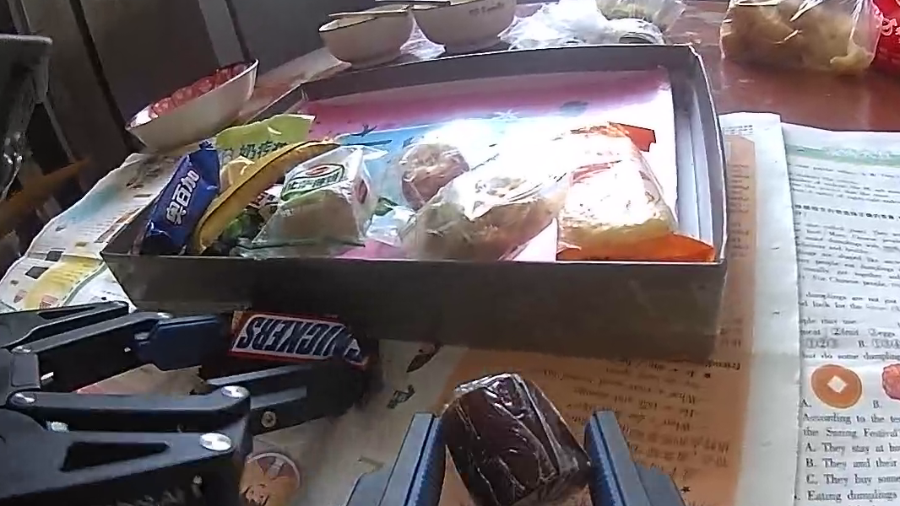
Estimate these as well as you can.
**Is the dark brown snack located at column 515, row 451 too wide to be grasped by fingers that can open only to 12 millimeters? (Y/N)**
Y.

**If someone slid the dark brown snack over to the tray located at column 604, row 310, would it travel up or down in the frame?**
Up.

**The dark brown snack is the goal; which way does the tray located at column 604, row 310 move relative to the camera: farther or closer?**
Closer.

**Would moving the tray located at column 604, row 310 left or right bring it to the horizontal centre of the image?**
Left.

